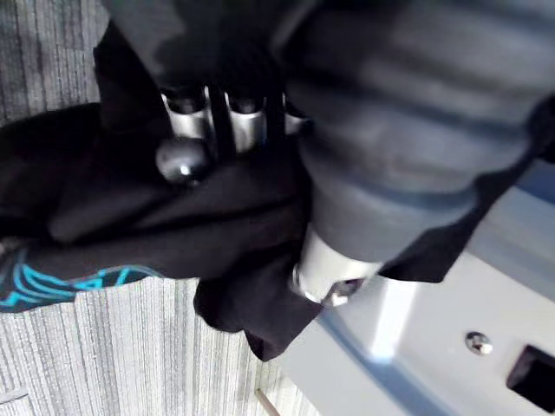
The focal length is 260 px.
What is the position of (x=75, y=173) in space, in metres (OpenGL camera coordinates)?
(-0.100, 0.020, -0.126)

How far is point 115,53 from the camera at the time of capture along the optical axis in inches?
4.86

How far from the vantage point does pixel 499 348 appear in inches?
6.45

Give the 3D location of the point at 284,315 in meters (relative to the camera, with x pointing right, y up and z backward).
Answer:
(0.000, -0.043, -0.113)

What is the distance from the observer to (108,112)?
5.44 inches

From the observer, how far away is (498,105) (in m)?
0.05

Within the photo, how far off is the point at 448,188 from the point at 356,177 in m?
0.02

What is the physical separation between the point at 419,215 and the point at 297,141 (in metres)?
0.05

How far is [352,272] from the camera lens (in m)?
0.09

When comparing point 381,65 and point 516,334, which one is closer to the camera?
point 381,65

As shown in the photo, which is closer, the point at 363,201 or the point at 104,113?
the point at 363,201

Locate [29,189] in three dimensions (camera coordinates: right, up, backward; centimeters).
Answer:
(-13.9, 1.4, -14.2)

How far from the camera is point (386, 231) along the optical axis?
7.0 centimetres

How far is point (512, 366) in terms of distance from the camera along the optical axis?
0.16 meters

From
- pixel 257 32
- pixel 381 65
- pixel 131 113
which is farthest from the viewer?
pixel 131 113

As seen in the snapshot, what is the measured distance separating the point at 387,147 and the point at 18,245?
16.1 centimetres

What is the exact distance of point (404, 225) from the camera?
0.06 meters

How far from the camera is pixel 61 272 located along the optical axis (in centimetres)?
10.7

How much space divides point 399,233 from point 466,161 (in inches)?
0.87

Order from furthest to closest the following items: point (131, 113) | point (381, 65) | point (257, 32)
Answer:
1. point (131, 113)
2. point (257, 32)
3. point (381, 65)

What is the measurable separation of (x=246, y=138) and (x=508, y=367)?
0.685 feet

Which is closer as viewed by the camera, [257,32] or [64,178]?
[257,32]

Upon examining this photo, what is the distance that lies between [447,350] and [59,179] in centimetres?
26.6
